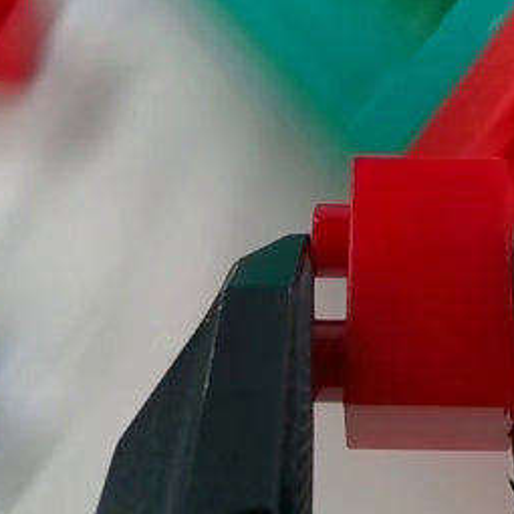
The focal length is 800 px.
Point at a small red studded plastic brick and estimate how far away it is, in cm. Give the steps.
Position in the image: (426, 301)
Endpoints: (412, 156), (421, 448)
Size in the image = sqrt((421 - 412)**2 + (448 - 156)**2) = 292 px
Actual size ~ 3.4 cm
Depth = focal length * actual size / size in the image = 800 * 3.4 / 292 = 9.3 cm
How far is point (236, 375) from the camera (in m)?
0.068
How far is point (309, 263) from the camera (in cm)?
9.2
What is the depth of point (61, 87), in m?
0.227
